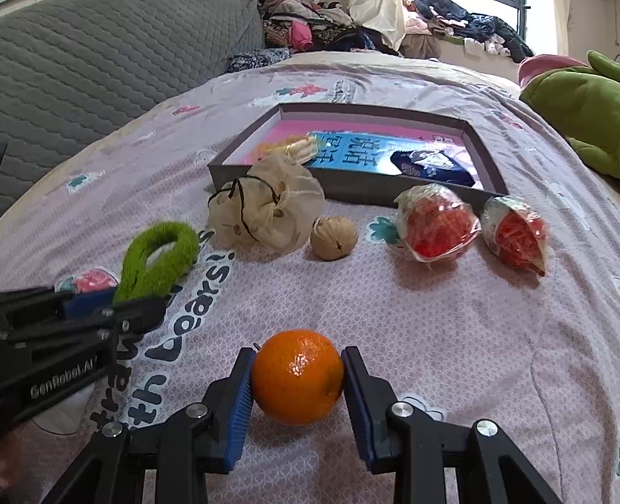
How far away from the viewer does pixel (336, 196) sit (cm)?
Maybe 26.3 centimetres.
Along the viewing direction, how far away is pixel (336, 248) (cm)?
Looks like 18.5 centimetres.
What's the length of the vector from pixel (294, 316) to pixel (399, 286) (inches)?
Around 2.7 inches.
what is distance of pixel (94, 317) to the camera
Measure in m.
It's roughly 0.112 metres from the lens.
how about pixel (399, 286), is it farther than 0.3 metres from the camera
nope
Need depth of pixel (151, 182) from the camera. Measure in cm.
Looks like 31.0 centimetres.
